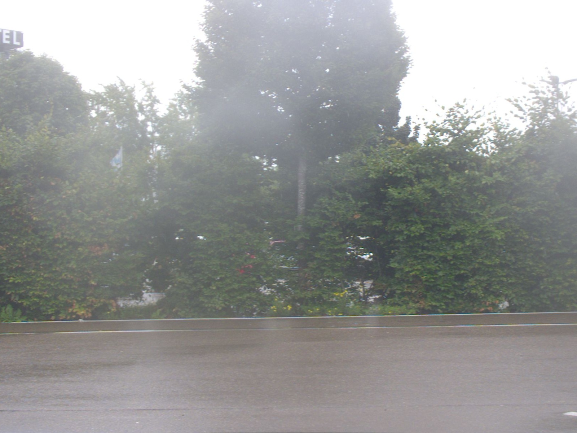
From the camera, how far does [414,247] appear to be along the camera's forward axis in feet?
57.1

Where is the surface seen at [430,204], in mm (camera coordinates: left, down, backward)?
(-1988, -167, -17289)

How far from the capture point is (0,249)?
17.5 m

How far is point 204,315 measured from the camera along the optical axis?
17.5 metres

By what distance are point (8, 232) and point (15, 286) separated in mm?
757

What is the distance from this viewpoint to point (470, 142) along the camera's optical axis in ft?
58.3

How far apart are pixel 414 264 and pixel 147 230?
12.7ft

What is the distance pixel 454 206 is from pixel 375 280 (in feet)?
6.21

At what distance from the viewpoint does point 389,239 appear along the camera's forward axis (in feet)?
59.0

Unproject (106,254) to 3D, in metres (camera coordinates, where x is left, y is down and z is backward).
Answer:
(2.57, 0.53, -17.42)

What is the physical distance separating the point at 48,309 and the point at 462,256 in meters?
5.93

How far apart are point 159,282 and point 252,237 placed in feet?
6.48

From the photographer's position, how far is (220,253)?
17509mm

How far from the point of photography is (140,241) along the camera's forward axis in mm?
17980

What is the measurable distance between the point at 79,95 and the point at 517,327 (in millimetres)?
50205

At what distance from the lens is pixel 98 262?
17.5 m

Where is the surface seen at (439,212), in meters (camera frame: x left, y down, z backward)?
(-2.11, -0.06, -17.37)

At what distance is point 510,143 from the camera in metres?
18.7
